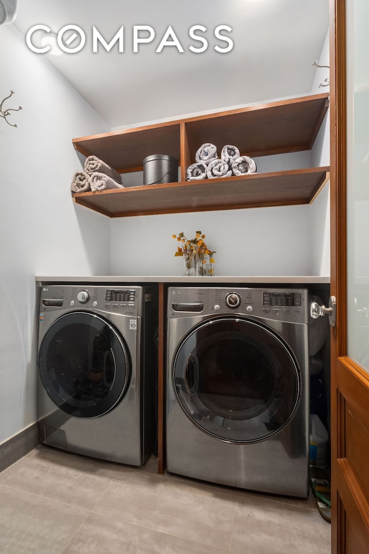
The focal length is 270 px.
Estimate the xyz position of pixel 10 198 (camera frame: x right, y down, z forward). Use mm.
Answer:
(-996, -448, 1549)

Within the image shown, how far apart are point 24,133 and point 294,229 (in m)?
1.95

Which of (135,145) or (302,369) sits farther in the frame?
(135,145)

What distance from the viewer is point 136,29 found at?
1588 millimetres

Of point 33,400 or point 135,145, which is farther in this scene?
point 135,145

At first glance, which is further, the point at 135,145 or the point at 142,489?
the point at 135,145

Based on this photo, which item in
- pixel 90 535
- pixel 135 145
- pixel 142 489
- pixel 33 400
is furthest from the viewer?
pixel 135 145

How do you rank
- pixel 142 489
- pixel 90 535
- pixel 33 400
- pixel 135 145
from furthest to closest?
pixel 135 145, pixel 33 400, pixel 142 489, pixel 90 535

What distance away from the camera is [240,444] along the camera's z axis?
4.32ft

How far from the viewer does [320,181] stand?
1.73 meters

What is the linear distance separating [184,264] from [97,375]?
0.99 meters

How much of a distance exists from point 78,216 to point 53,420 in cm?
142

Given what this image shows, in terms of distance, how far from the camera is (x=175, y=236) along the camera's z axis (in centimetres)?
221

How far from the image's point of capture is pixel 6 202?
152 centimetres

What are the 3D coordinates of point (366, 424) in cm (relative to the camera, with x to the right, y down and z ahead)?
(39, 32, 58)

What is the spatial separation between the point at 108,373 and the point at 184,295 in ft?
2.05

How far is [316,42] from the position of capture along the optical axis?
5.36 feet

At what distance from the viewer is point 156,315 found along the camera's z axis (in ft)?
5.53

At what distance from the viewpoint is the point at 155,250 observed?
2.39 metres

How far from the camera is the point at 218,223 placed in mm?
2254

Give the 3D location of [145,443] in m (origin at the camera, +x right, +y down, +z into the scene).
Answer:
(-0.22, 0.93, 1.52)

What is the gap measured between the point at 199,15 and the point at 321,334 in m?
1.91

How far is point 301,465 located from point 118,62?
2.54 meters
